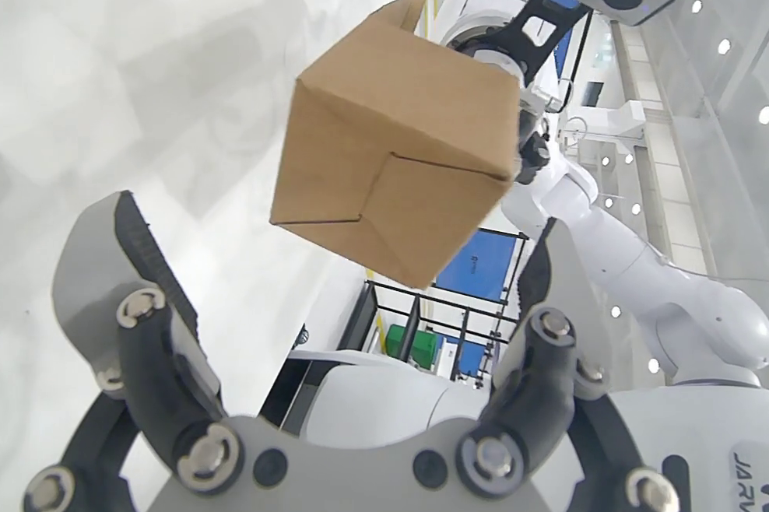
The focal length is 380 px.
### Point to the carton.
column 392, row 156

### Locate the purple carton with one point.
not found

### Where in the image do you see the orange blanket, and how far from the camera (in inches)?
orange blanket not found

